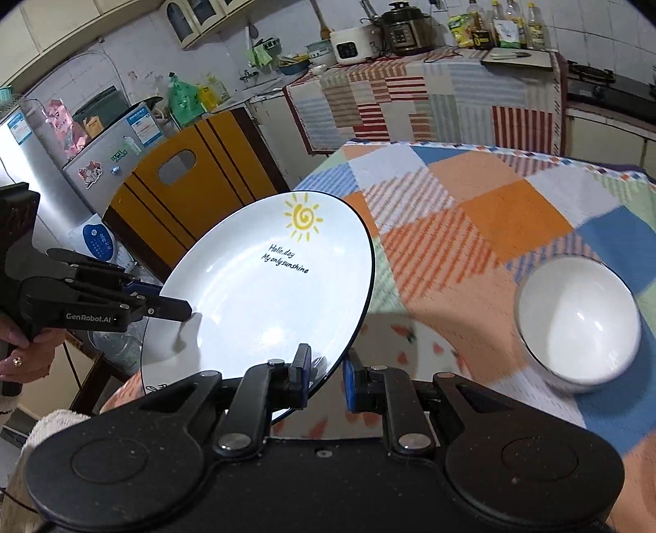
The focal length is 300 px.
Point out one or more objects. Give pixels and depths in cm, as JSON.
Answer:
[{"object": "white bowl", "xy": [578, 324], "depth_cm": 20.8}, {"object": "plate", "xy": [266, 295], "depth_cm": 20.8}, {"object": "worktop", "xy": [512, 213], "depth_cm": 33.6}]

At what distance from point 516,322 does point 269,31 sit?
7.410ft

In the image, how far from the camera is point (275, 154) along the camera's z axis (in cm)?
190.9

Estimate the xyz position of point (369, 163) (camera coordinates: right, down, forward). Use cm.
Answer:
(8.7, -23.0, 53.9)

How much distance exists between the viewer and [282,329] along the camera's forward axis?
0.187 metres

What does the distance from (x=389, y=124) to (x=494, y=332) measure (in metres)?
1.293

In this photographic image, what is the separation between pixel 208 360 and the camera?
0.196 m

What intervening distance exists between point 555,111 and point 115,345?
228.6cm

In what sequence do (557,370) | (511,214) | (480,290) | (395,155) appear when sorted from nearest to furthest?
1. (557,370)
2. (480,290)
3. (511,214)
4. (395,155)

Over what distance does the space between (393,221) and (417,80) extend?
998 mm

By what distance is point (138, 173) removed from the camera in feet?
1.747

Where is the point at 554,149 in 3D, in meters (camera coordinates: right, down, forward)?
(0.895, -0.528, 0.849)

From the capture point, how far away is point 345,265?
0.580 ft

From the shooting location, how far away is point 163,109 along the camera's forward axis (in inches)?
70.95

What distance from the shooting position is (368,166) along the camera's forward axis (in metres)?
0.531

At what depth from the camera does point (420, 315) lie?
0.304 meters

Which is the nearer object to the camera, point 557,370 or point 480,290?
point 557,370

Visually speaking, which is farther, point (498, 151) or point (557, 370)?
point (498, 151)
